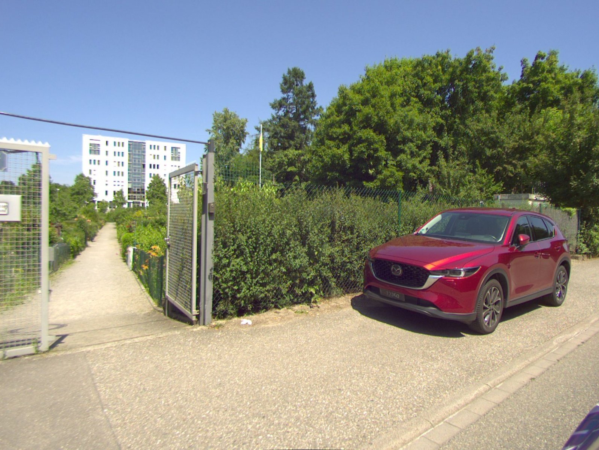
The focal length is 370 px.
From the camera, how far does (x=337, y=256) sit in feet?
19.9

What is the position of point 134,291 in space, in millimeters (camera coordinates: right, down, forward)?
(-4513, 1767, 10361)

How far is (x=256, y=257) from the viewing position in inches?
204

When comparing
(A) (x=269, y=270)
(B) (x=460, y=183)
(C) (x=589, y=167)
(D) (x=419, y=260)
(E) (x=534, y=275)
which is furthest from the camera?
(B) (x=460, y=183)

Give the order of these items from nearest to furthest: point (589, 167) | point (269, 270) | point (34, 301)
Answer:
1. point (269, 270)
2. point (34, 301)
3. point (589, 167)

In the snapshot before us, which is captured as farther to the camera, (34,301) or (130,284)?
(130,284)

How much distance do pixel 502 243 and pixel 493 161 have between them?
21108mm

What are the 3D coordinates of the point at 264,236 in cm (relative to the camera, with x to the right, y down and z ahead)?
(-49, 15, 515)

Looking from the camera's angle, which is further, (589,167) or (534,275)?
(589,167)

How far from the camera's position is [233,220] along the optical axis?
5112 mm

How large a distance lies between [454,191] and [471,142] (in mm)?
7544

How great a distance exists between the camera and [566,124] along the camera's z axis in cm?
1418

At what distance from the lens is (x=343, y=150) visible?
2490 cm

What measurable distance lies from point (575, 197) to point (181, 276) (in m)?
15.0

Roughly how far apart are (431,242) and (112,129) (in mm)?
4293

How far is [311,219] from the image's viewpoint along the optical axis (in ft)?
19.6

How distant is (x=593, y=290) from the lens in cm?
791

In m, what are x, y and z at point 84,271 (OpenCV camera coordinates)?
(-9.61, 2.01, 16.89)

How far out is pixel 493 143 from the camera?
23.4 m

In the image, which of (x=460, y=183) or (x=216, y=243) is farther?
(x=460, y=183)

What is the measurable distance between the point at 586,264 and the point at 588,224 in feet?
8.89

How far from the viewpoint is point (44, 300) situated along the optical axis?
9.10 meters

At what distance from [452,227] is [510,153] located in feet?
65.0
